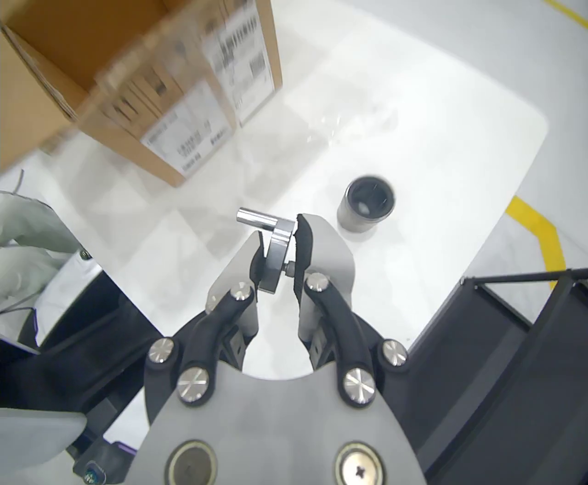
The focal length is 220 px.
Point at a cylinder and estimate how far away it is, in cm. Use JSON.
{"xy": [365, 202], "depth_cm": 25.5}
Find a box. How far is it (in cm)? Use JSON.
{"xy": [137, 82], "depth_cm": 18.5}
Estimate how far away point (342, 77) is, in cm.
32.2
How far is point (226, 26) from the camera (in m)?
0.204
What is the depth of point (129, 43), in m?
0.374
